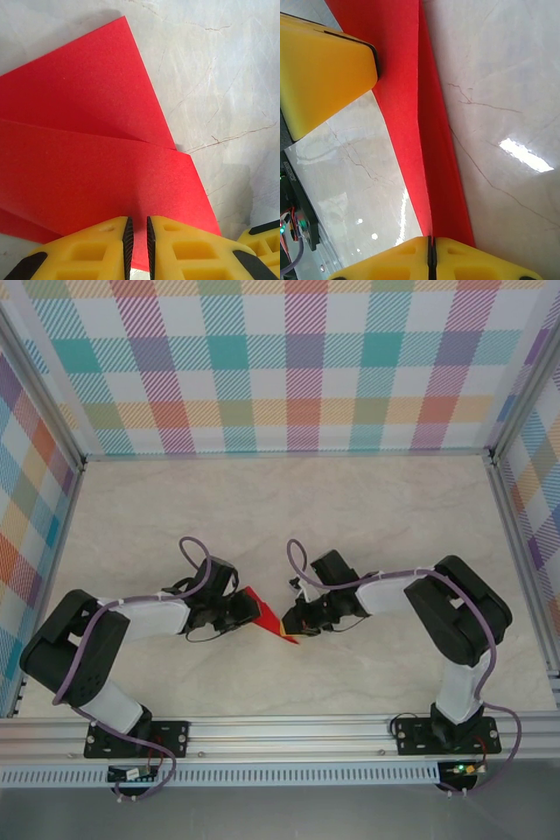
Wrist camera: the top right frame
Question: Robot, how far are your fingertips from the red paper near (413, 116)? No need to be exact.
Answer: 5 centimetres

